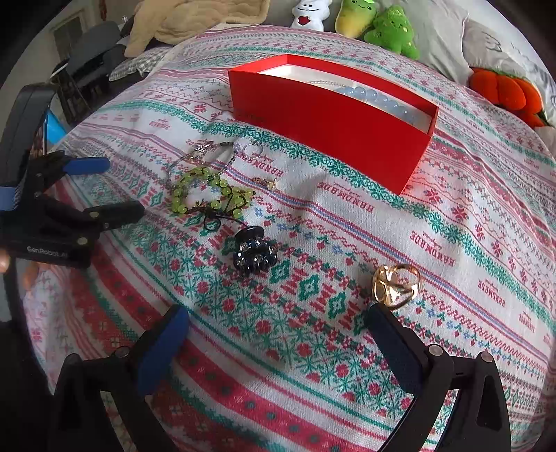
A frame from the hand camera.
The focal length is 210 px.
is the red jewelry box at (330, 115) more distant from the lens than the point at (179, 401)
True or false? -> true
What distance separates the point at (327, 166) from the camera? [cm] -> 15.2 centimeters
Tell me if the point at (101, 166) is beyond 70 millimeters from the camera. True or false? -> true
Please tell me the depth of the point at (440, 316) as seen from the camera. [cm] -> 10.0 centimeters
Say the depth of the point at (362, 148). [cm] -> 13.4 centimeters
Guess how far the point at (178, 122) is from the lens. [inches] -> 7.3 inches
